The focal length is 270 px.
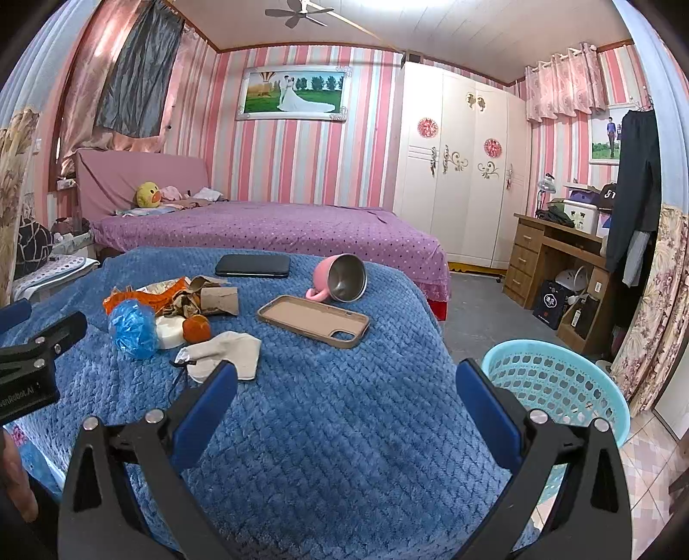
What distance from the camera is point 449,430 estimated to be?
196mm

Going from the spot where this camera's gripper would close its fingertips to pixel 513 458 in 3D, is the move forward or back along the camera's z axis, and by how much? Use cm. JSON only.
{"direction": "back", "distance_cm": 7.8}

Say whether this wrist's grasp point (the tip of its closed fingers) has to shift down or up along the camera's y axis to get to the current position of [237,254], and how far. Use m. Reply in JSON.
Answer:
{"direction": "up", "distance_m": 0.099}

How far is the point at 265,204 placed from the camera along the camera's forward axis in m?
2.351

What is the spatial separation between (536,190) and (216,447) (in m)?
3.238

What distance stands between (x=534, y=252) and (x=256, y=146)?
10.140ft

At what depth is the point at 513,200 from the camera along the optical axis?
7.789 feet

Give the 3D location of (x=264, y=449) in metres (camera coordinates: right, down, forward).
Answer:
(-0.062, 0.129, 0.170)

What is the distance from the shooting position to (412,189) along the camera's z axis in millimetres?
2368

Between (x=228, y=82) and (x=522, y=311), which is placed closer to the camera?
(x=522, y=311)

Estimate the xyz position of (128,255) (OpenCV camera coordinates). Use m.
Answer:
(-0.558, -0.070, 0.513)

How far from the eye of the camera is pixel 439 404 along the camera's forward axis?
8.85 inches

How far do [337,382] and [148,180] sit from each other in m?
2.439

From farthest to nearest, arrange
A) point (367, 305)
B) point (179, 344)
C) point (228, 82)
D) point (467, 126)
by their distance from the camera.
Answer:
point (228, 82) → point (467, 126) → point (367, 305) → point (179, 344)

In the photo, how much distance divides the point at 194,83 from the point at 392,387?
349.4 centimetres

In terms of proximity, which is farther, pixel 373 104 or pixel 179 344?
pixel 373 104

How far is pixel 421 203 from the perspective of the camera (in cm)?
241.1

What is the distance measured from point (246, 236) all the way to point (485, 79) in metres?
3.614

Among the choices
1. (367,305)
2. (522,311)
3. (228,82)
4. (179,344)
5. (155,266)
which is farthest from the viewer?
(228,82)

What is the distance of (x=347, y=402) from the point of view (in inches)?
9.02

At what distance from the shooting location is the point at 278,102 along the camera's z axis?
2.541 meters

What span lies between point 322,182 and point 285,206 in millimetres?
909

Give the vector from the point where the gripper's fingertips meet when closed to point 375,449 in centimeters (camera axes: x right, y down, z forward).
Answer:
(2.3, 9.7, 5.3)

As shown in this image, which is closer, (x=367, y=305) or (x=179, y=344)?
(x=179, y=344)

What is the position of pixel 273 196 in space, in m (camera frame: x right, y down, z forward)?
(-0.848, -1.022, 2.957)

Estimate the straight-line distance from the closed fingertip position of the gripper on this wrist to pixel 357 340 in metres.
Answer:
0.195

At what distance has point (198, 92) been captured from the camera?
2198 millimetres
